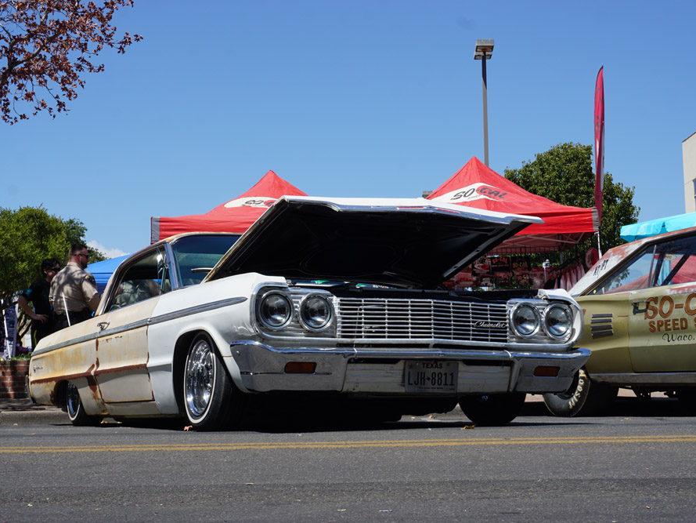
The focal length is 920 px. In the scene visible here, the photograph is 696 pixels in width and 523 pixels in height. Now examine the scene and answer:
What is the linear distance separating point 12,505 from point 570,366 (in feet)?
12.8

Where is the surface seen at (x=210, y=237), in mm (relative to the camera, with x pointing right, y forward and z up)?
(-1001, 6727, 172)

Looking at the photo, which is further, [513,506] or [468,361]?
[468,361]

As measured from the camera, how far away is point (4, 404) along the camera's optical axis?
12.1 metres

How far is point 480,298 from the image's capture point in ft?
19.3

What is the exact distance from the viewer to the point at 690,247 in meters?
7.24

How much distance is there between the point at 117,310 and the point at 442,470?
12.9 ft

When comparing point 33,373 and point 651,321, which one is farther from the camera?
point 33,373

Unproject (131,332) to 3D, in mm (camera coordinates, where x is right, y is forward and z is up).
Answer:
(-1517, 6468, -495)

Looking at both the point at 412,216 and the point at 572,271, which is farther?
the point at 572,271

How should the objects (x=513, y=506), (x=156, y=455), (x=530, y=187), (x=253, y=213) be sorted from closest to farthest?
(x=513, y=506) → (x=156, y=455) → (x=253, y=213) → (x=530, y=187)

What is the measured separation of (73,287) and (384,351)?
4.80m

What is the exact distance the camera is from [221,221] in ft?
45.5

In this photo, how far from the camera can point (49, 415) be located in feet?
32.2

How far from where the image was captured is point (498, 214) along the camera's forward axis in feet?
19.7

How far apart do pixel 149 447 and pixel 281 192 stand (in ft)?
36.9

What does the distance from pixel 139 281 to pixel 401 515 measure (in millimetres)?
4650

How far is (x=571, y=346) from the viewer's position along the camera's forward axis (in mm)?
6075

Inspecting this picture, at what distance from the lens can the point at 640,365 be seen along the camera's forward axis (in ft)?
23.8

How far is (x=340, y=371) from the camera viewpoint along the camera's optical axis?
5332 mm

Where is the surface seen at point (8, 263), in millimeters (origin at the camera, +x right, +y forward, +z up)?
(-8699, 23603, -60)

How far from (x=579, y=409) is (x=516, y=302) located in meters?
2.23

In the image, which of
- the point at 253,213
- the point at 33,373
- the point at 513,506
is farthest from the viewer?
the point at 253,213
